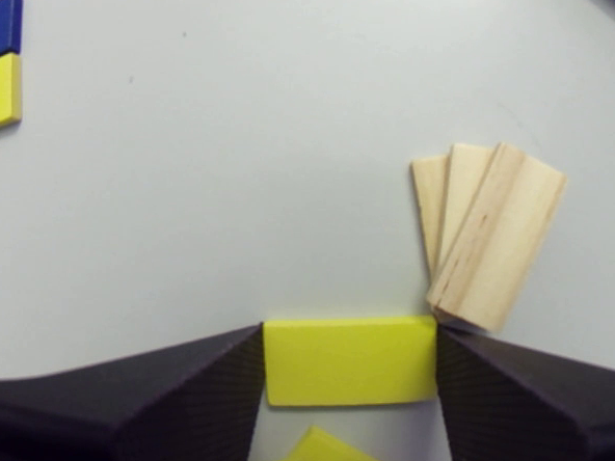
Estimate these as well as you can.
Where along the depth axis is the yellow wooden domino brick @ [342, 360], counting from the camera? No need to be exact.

Somewhere near 11 cm.

